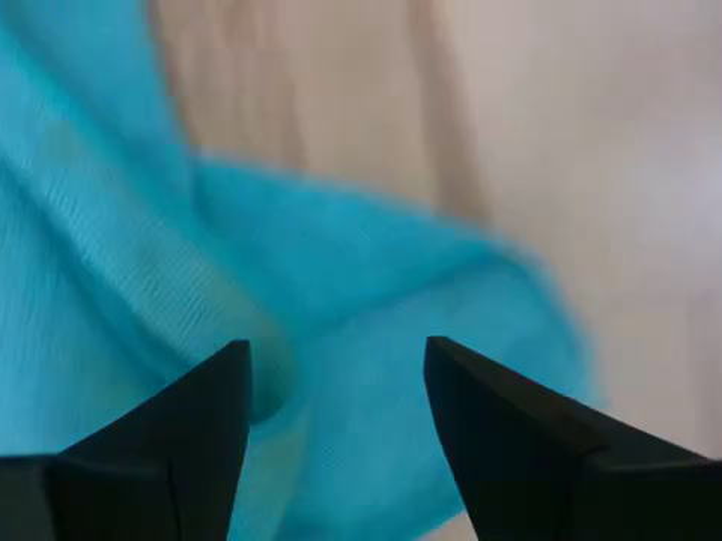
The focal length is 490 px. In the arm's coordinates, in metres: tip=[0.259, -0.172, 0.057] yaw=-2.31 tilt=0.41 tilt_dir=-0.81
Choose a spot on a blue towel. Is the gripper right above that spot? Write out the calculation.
Blue towel: at (124, 250)
Going straight down, the gripper lands at: (317, 344)
Offset right in the picture ≈ -0.062 m
Offset up in the picture ≈ 0.031 m
Picture right, in the arm's axes = (cos(yaw), sin(yaw)) = (cos(-2.31), sin(-2.31)) = (-0.674, -0.739)
Picture up, in the arm's axes = (-sin(yaw), cos(yaw)) = (0.739, -0.674)
Move = offset right × picture right + offset up × picture up = -0.062 × (-0.674, -0.739) + 0.031 × (0.739, -0.674) = (0.065, 0.025) m
Target = tip + move = (0.259, -0.172) + (0.065, 0.025) = (0.324, -0.147) m
Distance to move = √(0.065² + 0.025²) = 0.070 m
Lined up (within 0.02 m)? 0.070 ≥ 0.02, so no
